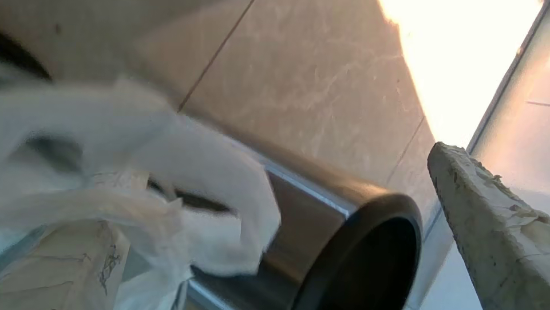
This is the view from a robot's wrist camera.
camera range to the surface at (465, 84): 120.0 cm
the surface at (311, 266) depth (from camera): 27.8 cm
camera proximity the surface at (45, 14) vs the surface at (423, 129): the surface at (45, 14)
